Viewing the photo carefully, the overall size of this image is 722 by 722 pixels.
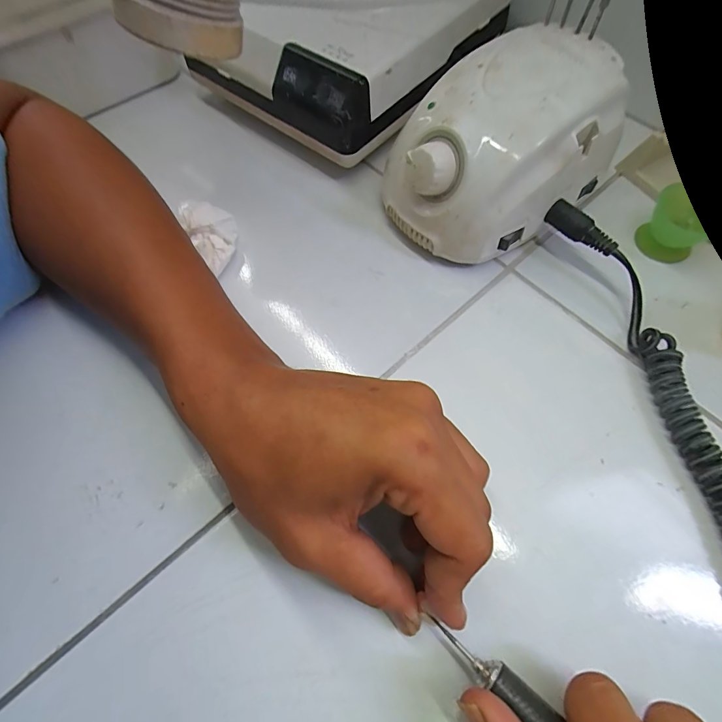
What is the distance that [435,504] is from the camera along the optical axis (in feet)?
0.431

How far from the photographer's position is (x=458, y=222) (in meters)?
0.228

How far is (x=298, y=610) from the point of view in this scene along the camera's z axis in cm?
18.0

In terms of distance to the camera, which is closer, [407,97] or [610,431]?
[610,431]

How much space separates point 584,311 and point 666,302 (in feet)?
0.171

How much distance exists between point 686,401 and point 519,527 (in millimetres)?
113

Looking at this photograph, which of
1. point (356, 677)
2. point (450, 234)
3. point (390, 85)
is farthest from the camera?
point (390, 85)

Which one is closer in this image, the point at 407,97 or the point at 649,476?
the point at 649,476

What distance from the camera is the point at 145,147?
38.5 cm

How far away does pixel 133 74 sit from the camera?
343 millimetres

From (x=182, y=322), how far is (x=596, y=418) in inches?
8.93

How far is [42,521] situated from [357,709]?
190mm

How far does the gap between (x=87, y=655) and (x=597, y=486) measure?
0.872 feet

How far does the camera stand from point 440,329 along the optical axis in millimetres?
241

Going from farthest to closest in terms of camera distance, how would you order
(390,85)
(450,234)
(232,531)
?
(390,85)
(450,234)
(232,531)

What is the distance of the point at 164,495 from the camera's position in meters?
0.204

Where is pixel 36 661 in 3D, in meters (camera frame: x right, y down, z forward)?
(-0.153, 0.142, 0.177)

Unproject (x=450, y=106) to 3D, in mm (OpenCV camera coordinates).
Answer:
(52, -149, 219)

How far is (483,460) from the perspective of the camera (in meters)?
0.180

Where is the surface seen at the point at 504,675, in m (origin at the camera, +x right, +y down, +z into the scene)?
(0.057, 0.125, 0.149)

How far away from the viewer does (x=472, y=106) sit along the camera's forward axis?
213 millimetres

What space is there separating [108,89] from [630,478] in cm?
50.3

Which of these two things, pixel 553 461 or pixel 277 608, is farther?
pixel 553 461
